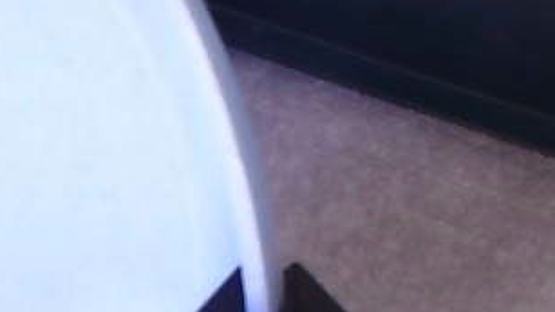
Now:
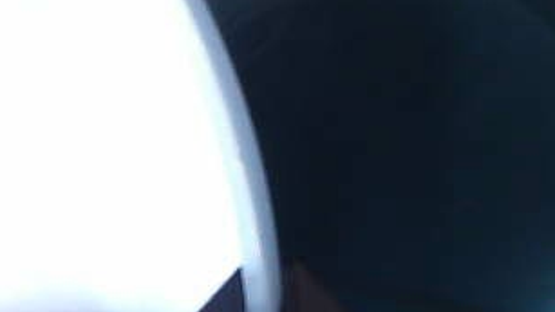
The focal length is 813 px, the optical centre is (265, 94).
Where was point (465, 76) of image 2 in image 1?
out of view
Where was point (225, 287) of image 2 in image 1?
on the gripper
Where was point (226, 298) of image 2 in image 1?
on the gripper
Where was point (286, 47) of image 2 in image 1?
out of view
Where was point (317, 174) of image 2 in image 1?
out of view
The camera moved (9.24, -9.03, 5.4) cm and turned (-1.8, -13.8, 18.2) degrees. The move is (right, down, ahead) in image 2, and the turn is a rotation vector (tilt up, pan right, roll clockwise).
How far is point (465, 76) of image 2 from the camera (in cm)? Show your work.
In image 1: out of view, so can't triangulate
Depth ≈ 18.9 cm
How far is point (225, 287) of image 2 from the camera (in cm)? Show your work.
In image 1: it moves with the camera, so can't triangulate
Depth ≈ 11.2 cm
